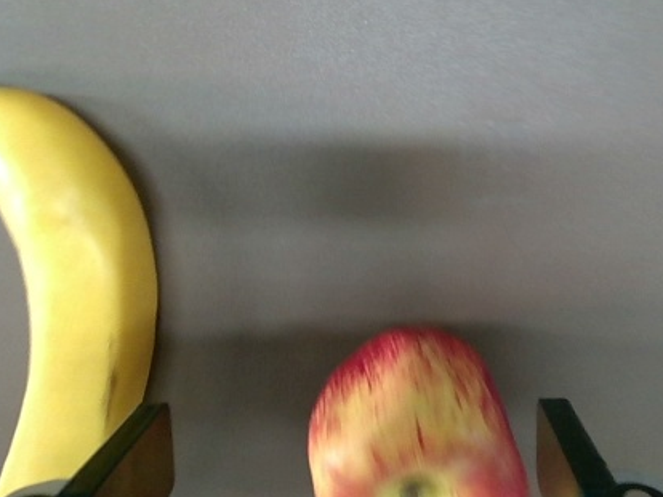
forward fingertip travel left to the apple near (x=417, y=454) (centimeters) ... 1.4
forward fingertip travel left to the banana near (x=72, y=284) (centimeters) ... 4.0
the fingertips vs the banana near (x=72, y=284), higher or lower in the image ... lower
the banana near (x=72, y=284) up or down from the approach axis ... up
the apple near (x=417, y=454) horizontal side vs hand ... right
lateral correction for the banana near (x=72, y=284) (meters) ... left 0.096
